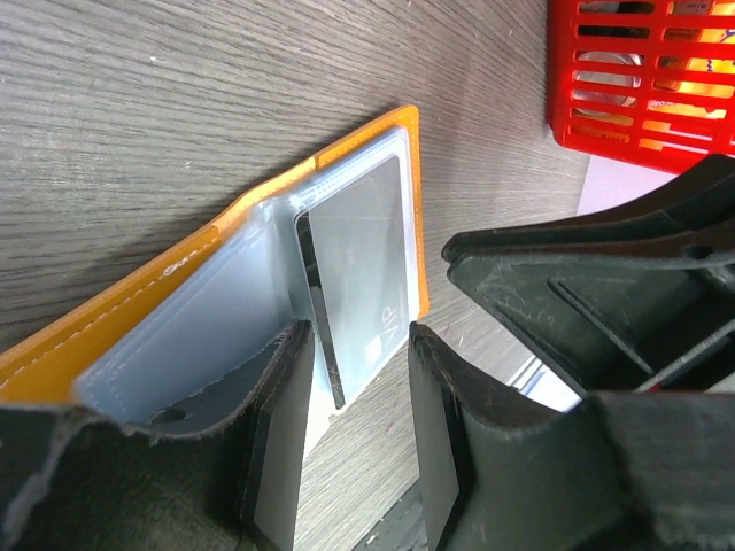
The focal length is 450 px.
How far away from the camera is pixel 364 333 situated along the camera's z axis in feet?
0.584

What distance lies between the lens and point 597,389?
17.2 cm

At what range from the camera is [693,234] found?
0.152m

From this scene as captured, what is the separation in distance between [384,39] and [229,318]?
111 millimetres

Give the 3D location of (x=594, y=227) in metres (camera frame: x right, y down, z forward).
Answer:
(0.088, -0.020, 0.176)

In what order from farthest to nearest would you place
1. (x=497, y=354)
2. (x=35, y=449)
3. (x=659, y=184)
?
(x=659, y=184) > (x=497, y=354) > (x=35, y=449)

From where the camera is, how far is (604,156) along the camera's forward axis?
33.3 centimetres

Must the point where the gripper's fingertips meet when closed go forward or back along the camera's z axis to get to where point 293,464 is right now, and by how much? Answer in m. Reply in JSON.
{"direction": "back", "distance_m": 0.041}

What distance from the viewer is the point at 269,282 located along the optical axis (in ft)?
0.433

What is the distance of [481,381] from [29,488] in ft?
0.253

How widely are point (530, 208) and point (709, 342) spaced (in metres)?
0.242

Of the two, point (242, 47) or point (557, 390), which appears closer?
point (242, 47)

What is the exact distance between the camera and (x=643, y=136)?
0.997 feet

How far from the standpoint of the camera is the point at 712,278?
15.0 centimetres

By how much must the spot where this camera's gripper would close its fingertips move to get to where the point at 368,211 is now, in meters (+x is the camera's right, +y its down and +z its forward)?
(0.003, -0.042, 0.011)

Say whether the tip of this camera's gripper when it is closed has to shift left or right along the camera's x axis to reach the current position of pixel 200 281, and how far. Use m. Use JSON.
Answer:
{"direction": "left", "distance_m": 0.038}

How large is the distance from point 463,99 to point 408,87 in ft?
0.181

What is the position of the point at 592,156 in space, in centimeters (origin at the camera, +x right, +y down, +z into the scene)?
(29.2, -15.9, 58.6)

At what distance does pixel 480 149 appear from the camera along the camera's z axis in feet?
0.844

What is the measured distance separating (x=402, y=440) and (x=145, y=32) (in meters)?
0.243

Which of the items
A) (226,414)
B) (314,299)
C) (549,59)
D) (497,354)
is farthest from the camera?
(497,354)

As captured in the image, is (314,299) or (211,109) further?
(314,299)

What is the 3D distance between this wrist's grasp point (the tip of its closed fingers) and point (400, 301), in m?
0.052

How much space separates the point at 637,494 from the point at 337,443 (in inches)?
7.38

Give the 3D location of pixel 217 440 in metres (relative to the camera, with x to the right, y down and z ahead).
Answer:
(-0.018, 0.019, 0.054)

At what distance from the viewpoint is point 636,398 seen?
0.115 ft
